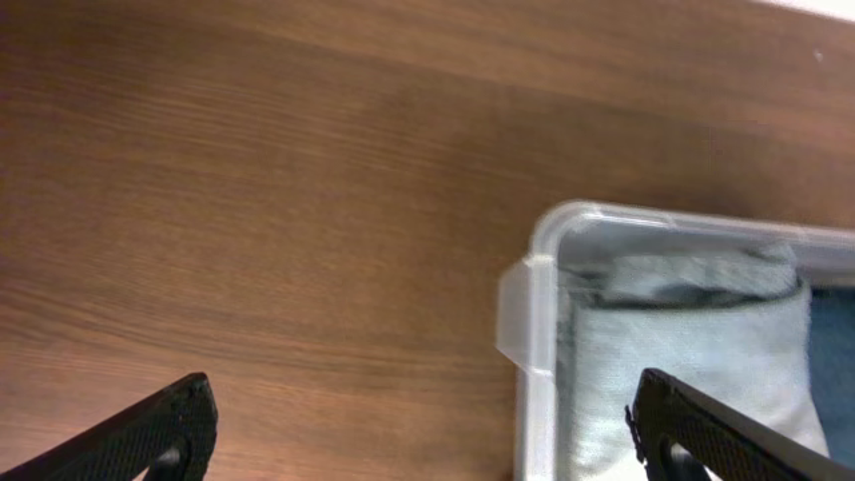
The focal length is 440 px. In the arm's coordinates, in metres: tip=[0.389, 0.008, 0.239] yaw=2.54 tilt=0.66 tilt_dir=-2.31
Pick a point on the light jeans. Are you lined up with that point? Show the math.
Light jeans: pixel (695, 336)
Going straight down, the gripper lands at: (391, 347)
Offset right in the image ≈ 0.157 m
Offset up in the image ≈ 0.012 m
Image right, in the arm's axes = (cos(yaw), sin(yaw)) = (cos(2.54), sin(2.54)) = (-0.824, 0.566)
Image up, in the arm's axes = (-sin(yaw), cos(yaw)) = (-0.566, -0.824)
Move = offset right × image right + offset up × image up = 0.157 × (-0.824, 0.566) + 0.012 × (-0.566, -0.824) = (-0.136, 0.079) m
New position = tip + move = (0.389, 0.008) + (-0.136, 0.079) = (0.253, 0.087) m
Length of the move = √((-0.136)² + 0.079²) = 0.157 m
Lined up (within 0.02 m)? 0.157 ≥ 0.02, so no
